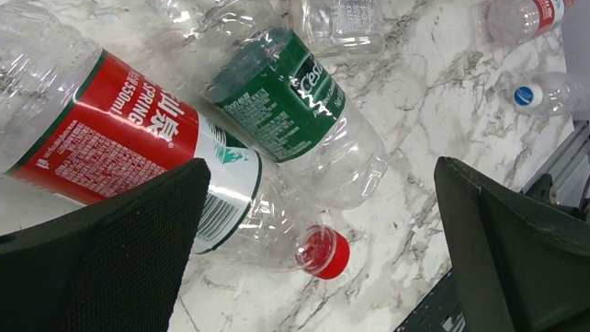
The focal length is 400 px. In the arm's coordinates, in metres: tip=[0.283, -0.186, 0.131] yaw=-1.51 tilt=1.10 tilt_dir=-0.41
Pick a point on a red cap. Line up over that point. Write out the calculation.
Red cap: at (323, 257)
Going straight down, the gripper lands at: (236, 158)
Error right in the picture ≈ 0.072 m
Error up in the picture ≈ -0.068 m
Picture right, in the arm's axes = (cos(yaw), sin(yaw)) = (cos(-1.51), sin(-1.51)) = (0.061, -0.998)
Picture up, in the arm's axes = (-sin(yaw), cos(yaw)) = (0.998, 0.061)
Move = error right × picture right + error up × picture up = 0.072 × (0.061, -0.998) + (-0.068) × (0.998, 0.061) = (-0.063, -0.076) m
Goal = tip + move = (0.283, -0.186) + (-0.063, -0.076) = (0.220, -0.262) m
Distance to move = √((-0.063)² + (-0.076)²) = 0.099 m
Lined up before moving (within 0.02 m)? 0.099 ≥ 0.02, so no
